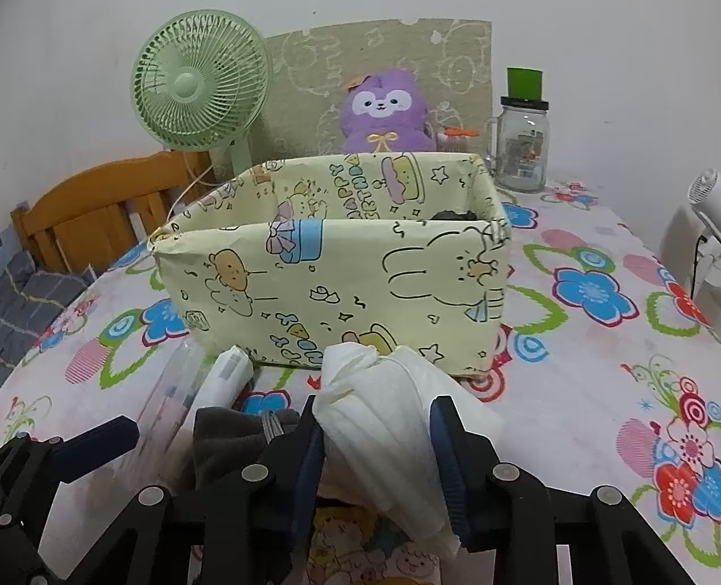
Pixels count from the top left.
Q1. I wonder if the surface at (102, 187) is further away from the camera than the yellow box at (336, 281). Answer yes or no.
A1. yes

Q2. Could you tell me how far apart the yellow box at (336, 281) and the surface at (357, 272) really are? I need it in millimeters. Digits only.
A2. 12

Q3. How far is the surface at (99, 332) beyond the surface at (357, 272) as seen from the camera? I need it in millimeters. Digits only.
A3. 123

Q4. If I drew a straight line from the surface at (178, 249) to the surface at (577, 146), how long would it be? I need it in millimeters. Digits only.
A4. 665

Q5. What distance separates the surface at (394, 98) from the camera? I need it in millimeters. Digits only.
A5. 481

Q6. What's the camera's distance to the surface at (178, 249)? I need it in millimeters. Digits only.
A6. 170

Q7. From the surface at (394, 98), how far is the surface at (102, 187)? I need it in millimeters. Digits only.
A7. 742

